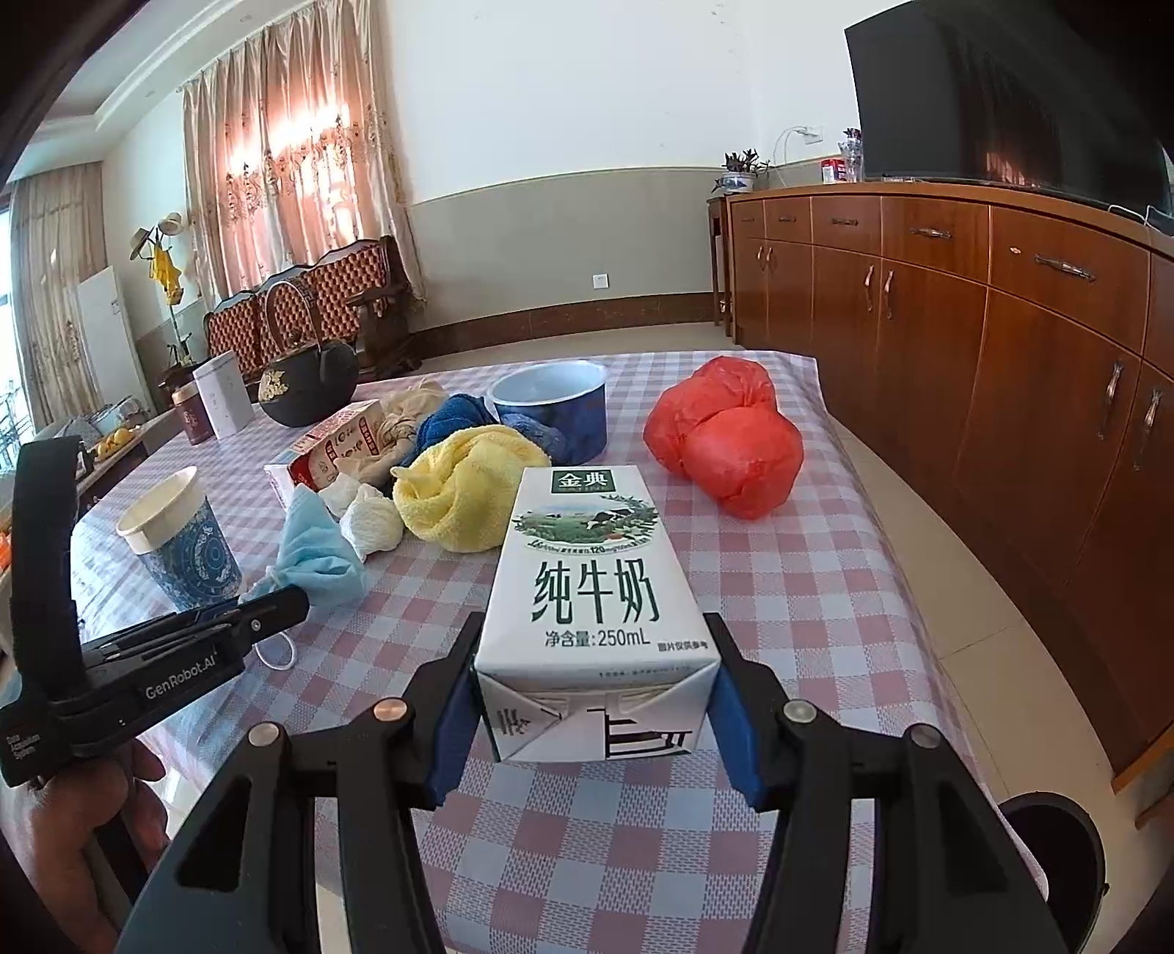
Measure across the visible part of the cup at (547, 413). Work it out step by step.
Physical size: about 7.4 cm
Edge pixels: (492, 414), (605, 412)
Size in pixels = sqrt((605 - 492)^2 + (414 - 412)^2) = 113 px
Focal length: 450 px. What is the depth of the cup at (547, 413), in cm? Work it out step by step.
Distance from the camera = focal length * physical size / size in pixels = 450 * 7.4 / 113 = 29.5 cm
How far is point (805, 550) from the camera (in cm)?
20.0
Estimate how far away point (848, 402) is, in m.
1.202
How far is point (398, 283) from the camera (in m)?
2.198
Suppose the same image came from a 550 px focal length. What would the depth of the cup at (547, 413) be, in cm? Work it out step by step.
Distance from the camera = focal length * physical size / size in pixels = 550 * 7.4 / 113 = 36.0 cm
